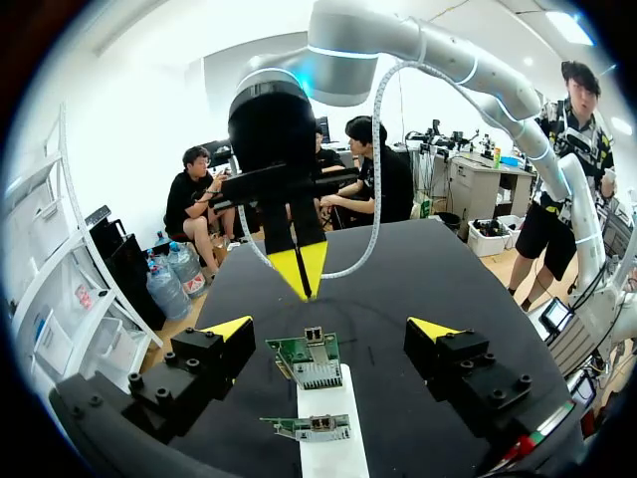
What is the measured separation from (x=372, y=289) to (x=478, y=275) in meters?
0.259

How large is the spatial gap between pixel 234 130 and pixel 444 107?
3151 millimetres

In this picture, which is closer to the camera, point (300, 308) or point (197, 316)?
point (300, 308)

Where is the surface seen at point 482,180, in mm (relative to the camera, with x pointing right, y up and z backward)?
(1346, 551, -1415)

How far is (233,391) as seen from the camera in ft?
0.798

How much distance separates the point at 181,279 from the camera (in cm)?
135.3

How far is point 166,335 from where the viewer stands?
44.46 inches

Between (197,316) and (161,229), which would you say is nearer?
(197,316)

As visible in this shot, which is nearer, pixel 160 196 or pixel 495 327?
pixel 495 327

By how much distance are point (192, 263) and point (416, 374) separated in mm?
1704

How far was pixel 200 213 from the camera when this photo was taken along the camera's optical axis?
1.461m

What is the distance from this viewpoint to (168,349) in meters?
1.026

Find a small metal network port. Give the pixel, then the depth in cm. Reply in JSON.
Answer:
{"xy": [314, 338], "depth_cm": 17.1}

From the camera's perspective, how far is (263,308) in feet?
1.310

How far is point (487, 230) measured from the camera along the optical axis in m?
1.464

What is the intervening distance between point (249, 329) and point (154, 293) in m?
1.617

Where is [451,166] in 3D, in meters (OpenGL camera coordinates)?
(1.185, 0.741, -1.677)

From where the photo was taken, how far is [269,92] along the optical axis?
10.8 centimetres
